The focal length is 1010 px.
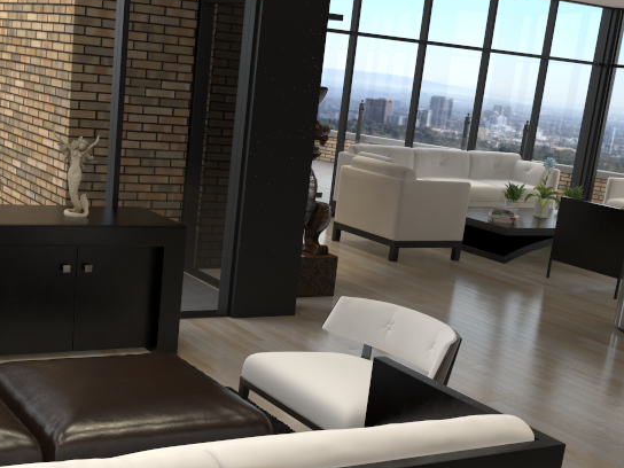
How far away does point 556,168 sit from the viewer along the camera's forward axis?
45.2ft

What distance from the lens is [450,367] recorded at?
4.11 m

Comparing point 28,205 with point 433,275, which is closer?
point 28,205

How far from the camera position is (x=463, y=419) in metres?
2.65

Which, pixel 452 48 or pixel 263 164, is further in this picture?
pixel 452 48

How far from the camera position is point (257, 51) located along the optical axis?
638 centimetres

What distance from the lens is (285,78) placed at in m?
6.51

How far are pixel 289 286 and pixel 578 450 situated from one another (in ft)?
8.30

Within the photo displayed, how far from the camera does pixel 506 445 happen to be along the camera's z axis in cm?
264

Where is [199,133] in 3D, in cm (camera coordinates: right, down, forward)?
(-70, -62, 637)

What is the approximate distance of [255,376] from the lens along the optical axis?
428 centimetres

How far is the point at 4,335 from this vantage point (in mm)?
5181

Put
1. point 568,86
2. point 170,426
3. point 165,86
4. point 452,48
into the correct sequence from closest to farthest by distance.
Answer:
point 170,426
point 165,86
point 452,48
point 568,86

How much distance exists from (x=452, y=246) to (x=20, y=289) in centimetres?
535

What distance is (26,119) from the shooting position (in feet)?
18.9

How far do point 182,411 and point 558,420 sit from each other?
257 cm

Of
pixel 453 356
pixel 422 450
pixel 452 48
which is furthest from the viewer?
pixel 452 48

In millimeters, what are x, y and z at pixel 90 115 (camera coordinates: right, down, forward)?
(-1295, -687, 5959)

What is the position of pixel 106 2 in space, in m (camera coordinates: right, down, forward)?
(-1.17, -1.30, 5.90)

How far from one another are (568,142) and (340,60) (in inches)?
151

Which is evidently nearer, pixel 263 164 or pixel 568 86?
pixel 263 164

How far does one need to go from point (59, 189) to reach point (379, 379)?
10.5ft

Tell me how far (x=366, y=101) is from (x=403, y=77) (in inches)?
22.3
